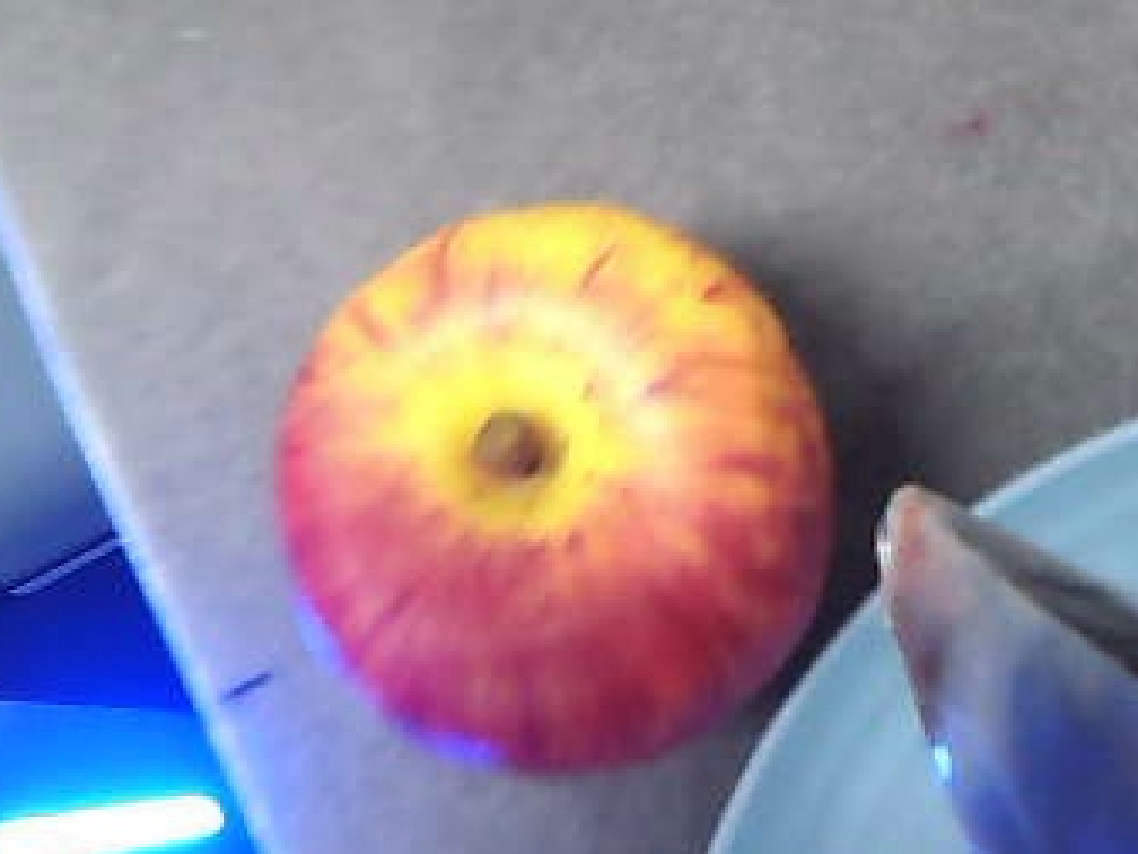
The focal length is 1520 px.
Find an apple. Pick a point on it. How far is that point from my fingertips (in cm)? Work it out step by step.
Where the fingertips would meet: pixel (408, 533), depth ~ 13.4 cm
Apple: pixel (553, 479), depth ~ 17.8 cm
Forward = object depth - fingertip depth = 17.8 - 13.4 = 4.4 cm
Right of the fingertips ~ 1.7 cm
Down from the fingertips ~ 0.2 cm
Distance = sqrt(forward**2 + right**2 + down**2) = sqrt(4.4**2 + 1.7**2 + 0.2**2) = 4.7 cm
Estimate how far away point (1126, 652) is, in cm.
8.2
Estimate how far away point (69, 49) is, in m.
0.27
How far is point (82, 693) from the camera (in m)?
0.24
